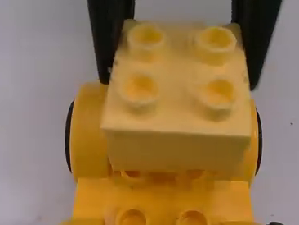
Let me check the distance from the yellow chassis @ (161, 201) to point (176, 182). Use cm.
0.7 cm
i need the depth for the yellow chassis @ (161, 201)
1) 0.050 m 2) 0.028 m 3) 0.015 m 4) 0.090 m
4
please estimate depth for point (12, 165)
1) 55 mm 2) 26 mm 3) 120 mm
3
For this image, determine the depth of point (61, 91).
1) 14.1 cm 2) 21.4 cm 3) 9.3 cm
1
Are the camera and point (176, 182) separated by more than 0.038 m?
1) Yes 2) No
1
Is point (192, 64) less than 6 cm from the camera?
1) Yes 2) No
2
